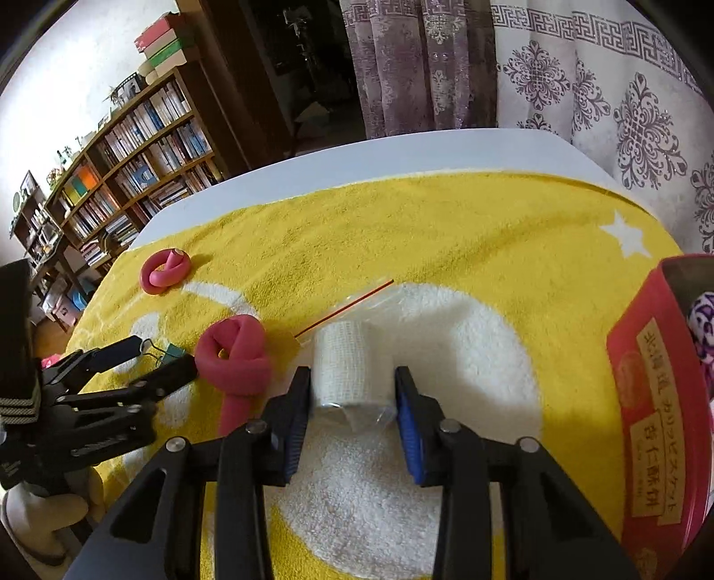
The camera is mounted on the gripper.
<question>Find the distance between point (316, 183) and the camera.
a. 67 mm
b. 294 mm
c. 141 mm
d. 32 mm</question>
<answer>b.</answer>
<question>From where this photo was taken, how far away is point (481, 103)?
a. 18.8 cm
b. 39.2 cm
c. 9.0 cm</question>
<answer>b.</answer>
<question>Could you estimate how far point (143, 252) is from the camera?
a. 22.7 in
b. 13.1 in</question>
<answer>b.</answer>
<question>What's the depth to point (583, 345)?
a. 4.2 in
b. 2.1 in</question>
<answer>a.</answer>
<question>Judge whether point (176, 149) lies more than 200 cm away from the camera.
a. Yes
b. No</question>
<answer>b.</answer>
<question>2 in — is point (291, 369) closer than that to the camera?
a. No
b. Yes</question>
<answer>a.</answer>
